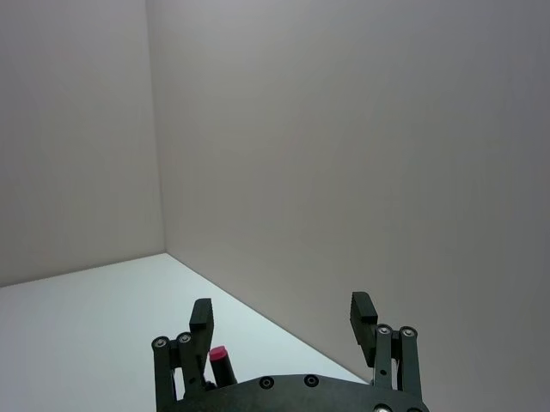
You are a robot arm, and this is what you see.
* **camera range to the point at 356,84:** 39.5cm
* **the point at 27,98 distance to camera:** 67.0cm
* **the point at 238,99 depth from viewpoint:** 56.8cm
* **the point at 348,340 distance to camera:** 47.5cm
